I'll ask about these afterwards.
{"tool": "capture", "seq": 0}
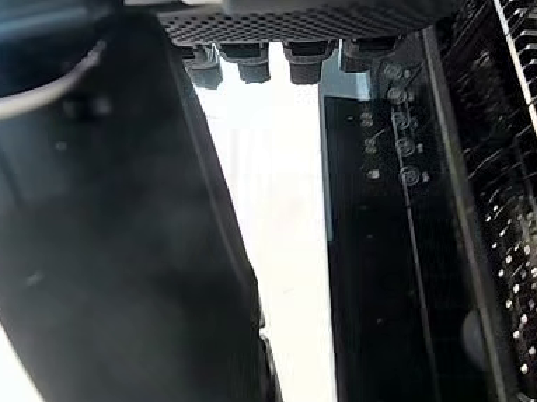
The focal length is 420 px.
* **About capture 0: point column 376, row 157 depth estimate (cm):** 32.1
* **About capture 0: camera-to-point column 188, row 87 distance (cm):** 5.9
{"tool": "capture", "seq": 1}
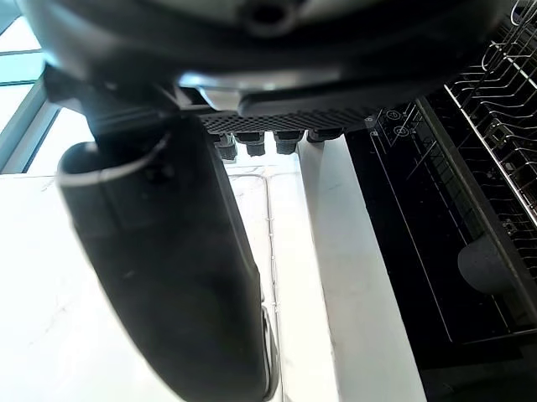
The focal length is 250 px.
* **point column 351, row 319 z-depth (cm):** 11.3
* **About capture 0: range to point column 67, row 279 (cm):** 5.7
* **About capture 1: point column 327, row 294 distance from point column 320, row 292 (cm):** 0.4
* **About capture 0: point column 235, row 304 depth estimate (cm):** 6.7
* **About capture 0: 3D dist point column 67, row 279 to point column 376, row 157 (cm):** 28.8
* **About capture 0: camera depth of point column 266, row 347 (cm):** 7.8
